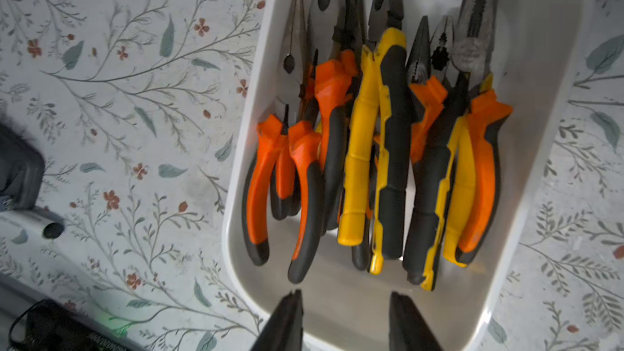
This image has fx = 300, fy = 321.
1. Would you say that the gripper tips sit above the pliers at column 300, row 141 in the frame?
No
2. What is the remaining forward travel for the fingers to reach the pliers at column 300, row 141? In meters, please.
0.093 m
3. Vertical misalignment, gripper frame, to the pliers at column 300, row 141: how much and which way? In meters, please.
Up 0.009 m
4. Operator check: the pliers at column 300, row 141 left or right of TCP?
Left
